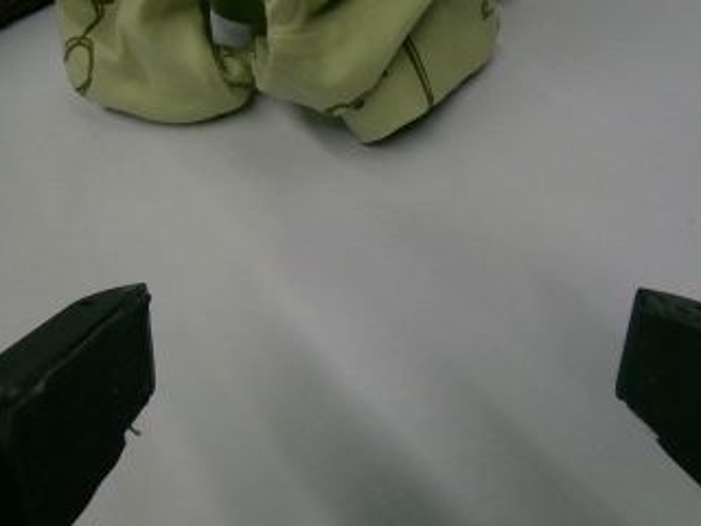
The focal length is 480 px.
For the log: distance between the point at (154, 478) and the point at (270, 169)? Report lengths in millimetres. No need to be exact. 116 millimeters
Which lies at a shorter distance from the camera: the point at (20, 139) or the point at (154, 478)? the point at (154, 478)
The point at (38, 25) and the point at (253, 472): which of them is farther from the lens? the point at (38, 25)
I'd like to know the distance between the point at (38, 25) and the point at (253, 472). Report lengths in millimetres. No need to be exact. 291 millimeters
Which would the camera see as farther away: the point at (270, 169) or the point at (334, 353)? the point at (270, 169)
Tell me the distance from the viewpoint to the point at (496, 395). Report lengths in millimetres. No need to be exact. 133 millimeters
